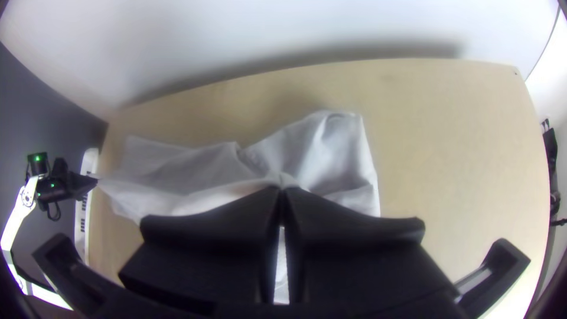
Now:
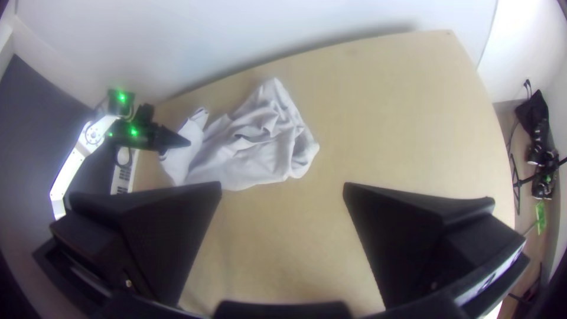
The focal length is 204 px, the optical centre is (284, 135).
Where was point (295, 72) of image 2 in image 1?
[290, 102]
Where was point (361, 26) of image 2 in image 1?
[395, 35]
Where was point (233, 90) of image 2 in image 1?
[194, 114]
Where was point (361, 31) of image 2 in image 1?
[394, 41]
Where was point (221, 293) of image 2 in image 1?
out of view
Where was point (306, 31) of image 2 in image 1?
[313, 30]
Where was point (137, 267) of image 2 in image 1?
on the gripper
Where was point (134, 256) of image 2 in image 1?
on the gripper
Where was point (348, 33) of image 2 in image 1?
[375, 41]
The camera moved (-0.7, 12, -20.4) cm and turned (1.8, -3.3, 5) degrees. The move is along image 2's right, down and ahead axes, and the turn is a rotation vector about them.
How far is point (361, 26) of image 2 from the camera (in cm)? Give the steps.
Same point in image 1: (395, 35)
Lens distortion: too large to triangulate
Depth ~ 54.1 cm
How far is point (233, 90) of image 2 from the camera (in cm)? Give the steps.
Same point in image 1: (194, 114)
Lens distortion: too large to triangulate
Depth ~ 59.3 cm
